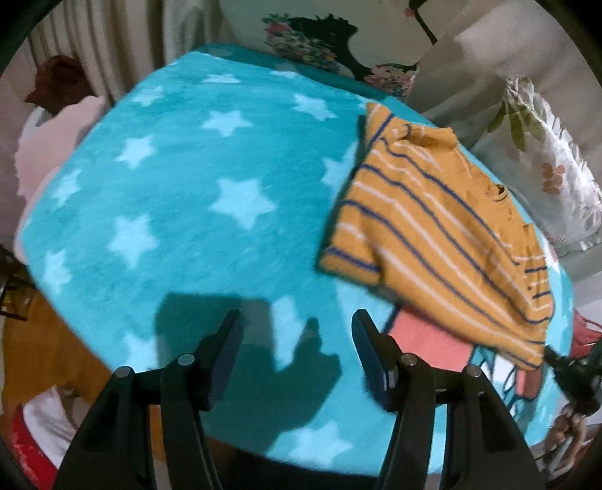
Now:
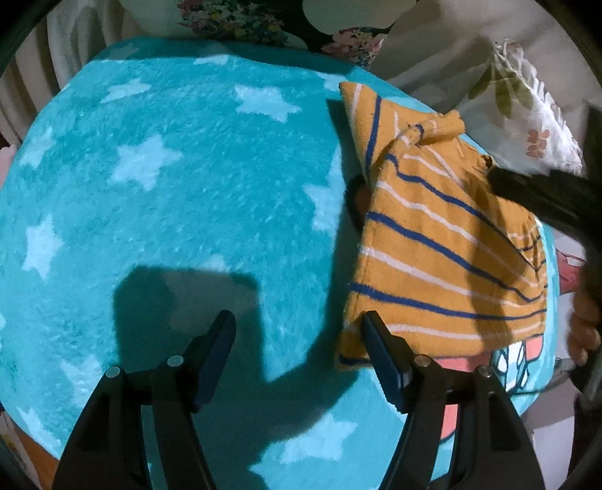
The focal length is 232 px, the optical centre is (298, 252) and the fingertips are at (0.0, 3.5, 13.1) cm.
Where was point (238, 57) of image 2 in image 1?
[302, 75]
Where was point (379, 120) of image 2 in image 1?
[385, 127]
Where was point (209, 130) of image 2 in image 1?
[272, 115]
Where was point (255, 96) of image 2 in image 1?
[307, 102]
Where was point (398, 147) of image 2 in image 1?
[388, 134]
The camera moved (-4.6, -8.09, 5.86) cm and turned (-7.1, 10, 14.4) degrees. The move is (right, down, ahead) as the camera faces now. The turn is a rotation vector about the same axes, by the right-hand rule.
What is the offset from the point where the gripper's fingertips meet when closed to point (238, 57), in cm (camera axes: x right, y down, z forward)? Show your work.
Match in image 1: (302, 75)
Lens distortion: too large to triangulate
Depth: about 18.0 cm
Right of the camera: about -6.6 cm
Down from the camera: about -21.3 cm
From the fingertips = (right, down, depth) - fingertips = (-6.6, -21.3, 18.0) - (0.0, 3.5, 13.1) = (-6.6, -24.8, 4.9) cm
Between the fingers? no
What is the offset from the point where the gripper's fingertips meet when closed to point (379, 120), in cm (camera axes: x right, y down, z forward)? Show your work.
Match in image 1: (385, 127)
Lens distortion: noticeable, but triangulation still works here
With the camera's turn undone = (385, 127) rotated by (7.1, -10, -14.4) degrees = (309, 79)
Disparity in x = 309 - 379 = -70 px
Pixels from centre = 309 - 298 = 11 px
Depth = (focal length * move right - pixels from centre * move ahead) / disparity = (232 * (-4.6) - 11 * 5.86) / (-70) = (-1067.2 - 64.46) / (-70) = -1131.66 / (-70) = 16.2 cm
Right of the camera: about 6.7 cm
Down from the camera: about -11.0 cm
From the fingertips = (right, down, depth) - fingertips = (6.7, -11.0, 16.2) - (0.0, 3.5, 13.1) = (6.7, -14.5, 3.1) cm
Between the fingers? no
